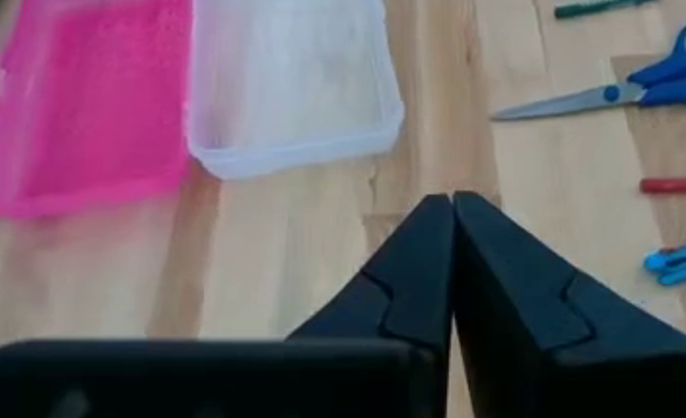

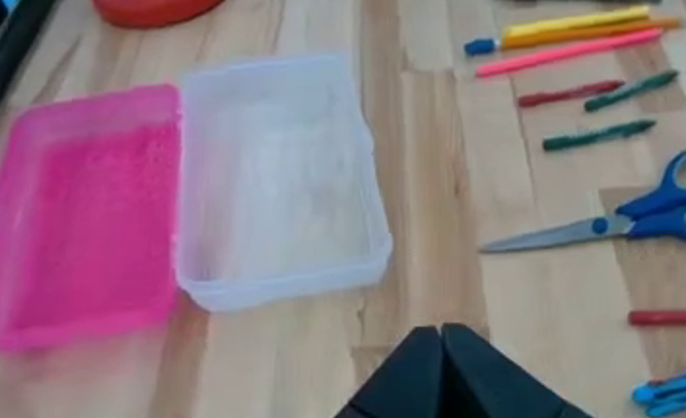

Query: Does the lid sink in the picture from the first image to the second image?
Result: yes
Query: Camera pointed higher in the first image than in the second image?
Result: no
